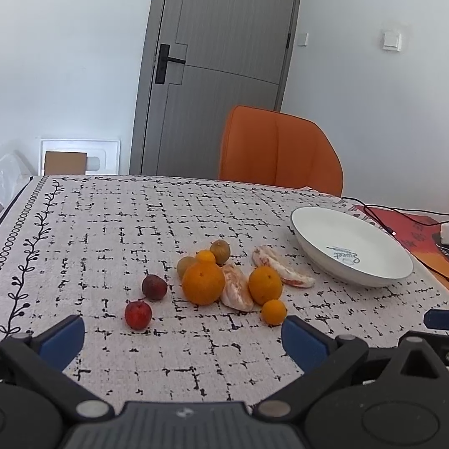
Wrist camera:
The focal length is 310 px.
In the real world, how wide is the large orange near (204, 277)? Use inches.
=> 1.6 in
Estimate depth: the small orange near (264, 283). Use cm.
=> 29.5 cm
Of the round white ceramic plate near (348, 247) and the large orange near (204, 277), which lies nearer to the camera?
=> the large orange
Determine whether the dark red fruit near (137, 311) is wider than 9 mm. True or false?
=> true
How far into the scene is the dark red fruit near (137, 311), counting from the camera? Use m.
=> 0.254 m
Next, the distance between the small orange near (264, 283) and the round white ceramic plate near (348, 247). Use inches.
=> 9.6 in
